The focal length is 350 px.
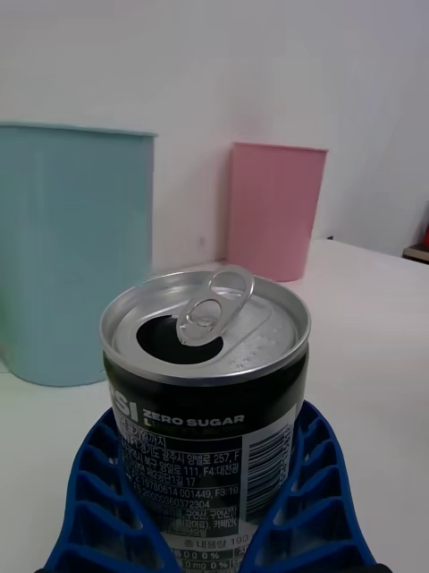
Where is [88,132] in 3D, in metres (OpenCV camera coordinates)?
(-0.089, -0.111, 0.247)

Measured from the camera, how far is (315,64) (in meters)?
0.701

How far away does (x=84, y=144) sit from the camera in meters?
0.250

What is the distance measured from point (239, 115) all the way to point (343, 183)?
0.429 meters

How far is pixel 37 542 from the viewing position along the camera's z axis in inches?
7.86

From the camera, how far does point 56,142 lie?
0.243m

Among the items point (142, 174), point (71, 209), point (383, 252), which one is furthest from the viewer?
point (383, 252)

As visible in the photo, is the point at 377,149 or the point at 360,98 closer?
the point at 360,98

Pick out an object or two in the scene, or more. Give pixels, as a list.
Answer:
- can (211, 376)

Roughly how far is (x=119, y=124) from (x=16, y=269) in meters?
0.296

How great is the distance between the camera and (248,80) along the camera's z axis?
23.87 inches

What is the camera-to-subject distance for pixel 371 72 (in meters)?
0.832

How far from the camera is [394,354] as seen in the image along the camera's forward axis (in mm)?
412

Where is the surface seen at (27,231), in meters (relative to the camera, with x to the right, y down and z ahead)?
(-0.142, -0.043, 0.267)

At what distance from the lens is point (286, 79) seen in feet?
2.176

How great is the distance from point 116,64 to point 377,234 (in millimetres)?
998

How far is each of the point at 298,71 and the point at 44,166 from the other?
0.614m

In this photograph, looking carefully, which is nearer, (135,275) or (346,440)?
(346,440)
